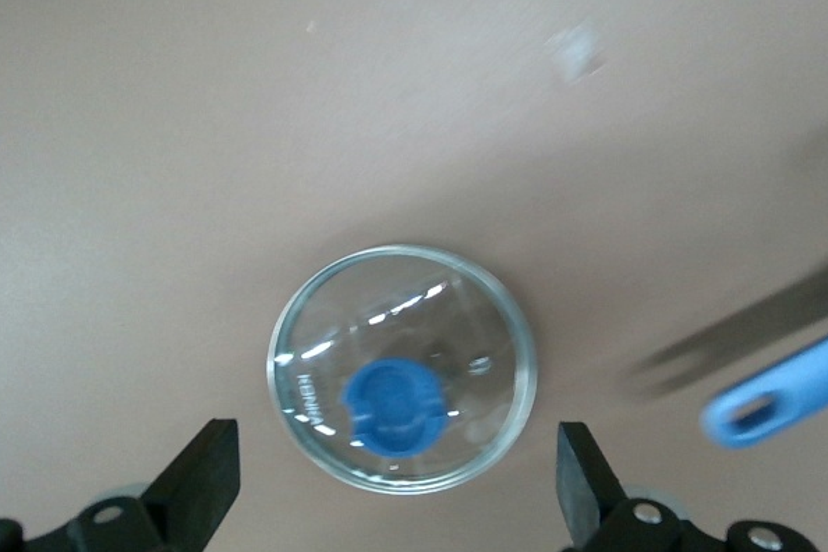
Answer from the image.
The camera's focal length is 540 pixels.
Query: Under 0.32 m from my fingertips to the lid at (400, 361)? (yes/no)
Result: Yes.
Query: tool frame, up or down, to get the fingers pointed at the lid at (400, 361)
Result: Down.
